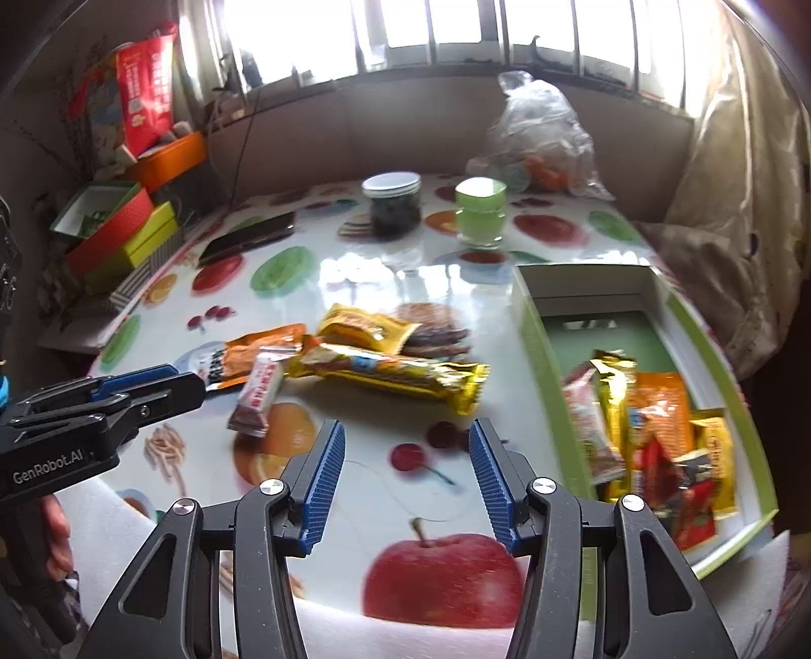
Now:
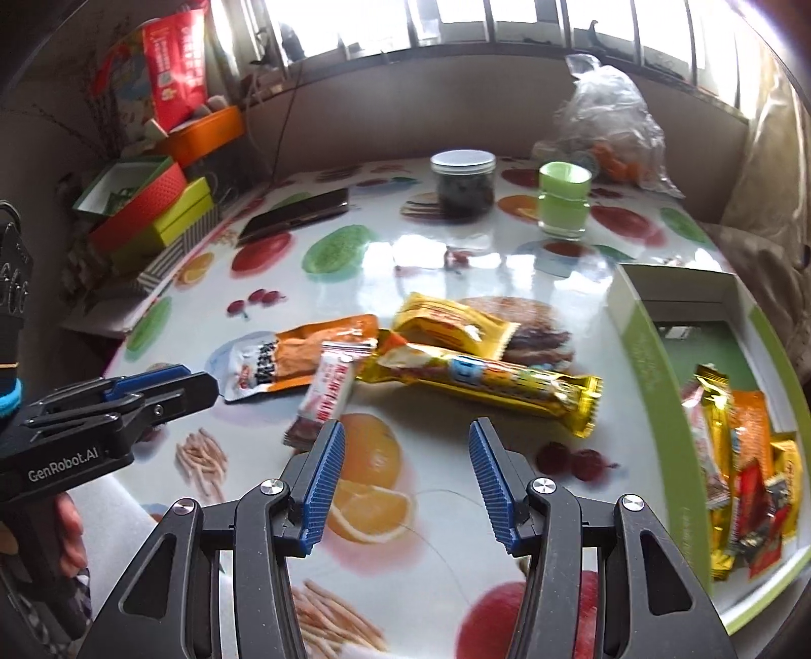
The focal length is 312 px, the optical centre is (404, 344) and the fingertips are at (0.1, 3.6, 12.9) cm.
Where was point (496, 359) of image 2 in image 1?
[394, 353]
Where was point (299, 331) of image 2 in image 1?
[243, 340]
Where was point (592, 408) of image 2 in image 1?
[476, 391]
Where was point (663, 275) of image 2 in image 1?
[565, 272]
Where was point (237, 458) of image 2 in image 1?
[194, 444]
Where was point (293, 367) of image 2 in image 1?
[237, 368]
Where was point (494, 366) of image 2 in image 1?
[387, 358]
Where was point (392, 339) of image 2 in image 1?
[311, 342]
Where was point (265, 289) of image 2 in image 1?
[219, 305]
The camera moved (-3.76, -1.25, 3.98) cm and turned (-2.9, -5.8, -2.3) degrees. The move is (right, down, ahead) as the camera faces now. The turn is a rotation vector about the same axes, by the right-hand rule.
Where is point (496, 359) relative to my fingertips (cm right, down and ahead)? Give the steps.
In image 1: (394, 353)
Lens distortion: small
Corrected for the turn = (394, 353) rotated by (2.9, 5.8, 2.3) degrees = (426, 337)
Parallax in x = 426 - 496 = -70 px
Pixels from centre = 426 - 404 = 22 px
Depth = (focal length * move right - pixels from centre * move ahead) / parallax = (312 * (-3.76) - 22 * 3.98) / (-70) = (-1173.12 - 87.56) / (-70) = -1260.68 / (-70) = 18.0 cm
Right of the camera: about 5.5 cm
Down from the camera: about 0.9 cm
Offset = (right, down, depth) - fingertips = (5.5, 0.9, 18.0) - (0.1, 3.6, 12.9) = (5.4, -2.7, 5.1) cm
Between the fingers? no
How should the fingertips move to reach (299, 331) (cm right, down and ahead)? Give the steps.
In image 1: (243, 340)
Lens distortion: too large to triangulate
Depth: about 22.8 cm
Right of the camera: about -8.0 cm
Down from the camera: about -1.0 cm
Offset = (right, down, depth) - fingertips = (-8.0, -1.0, 22.8) - (0.1, 3.6, 12.9) = (-8.1, -4.6, 9.9) cm
Between the fingers? no
